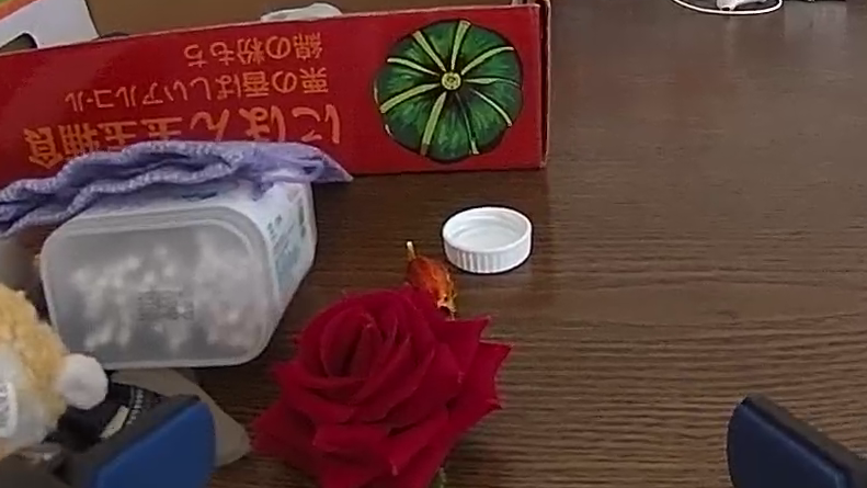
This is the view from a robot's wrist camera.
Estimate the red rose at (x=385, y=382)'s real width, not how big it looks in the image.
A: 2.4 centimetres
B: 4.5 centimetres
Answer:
B
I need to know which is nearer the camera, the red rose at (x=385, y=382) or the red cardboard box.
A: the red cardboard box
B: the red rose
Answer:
B
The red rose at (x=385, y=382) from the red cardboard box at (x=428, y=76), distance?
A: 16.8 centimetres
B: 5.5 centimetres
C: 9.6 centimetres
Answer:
A
